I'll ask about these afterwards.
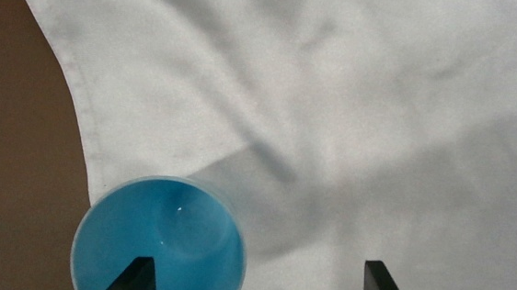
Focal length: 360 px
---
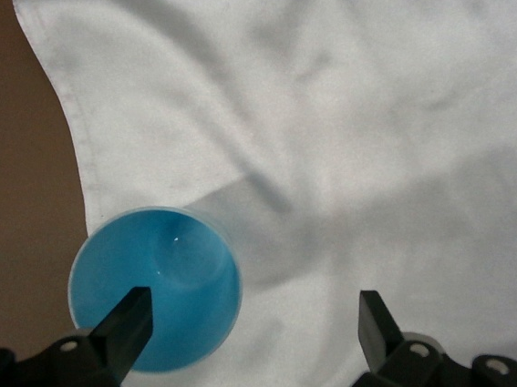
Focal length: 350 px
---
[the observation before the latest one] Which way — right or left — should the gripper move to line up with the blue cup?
Left.

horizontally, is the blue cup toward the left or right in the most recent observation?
Left.

